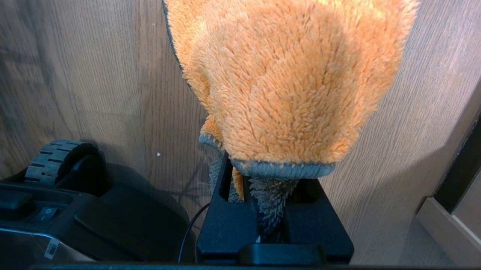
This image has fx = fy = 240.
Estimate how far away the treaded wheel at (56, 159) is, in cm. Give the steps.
True span ≈ 6.3 cm
Endpoints: (46, 144), (66, 173)
Apparent span = √((66 − 46)² + (173 − 144)²) = 35 px
Depth = focal length × true span ÷ apparent span = 240 × 6.3 ÷ 35 = 43.2 cm
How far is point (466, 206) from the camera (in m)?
0.438
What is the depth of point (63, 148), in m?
0.420
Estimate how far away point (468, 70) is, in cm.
38.5
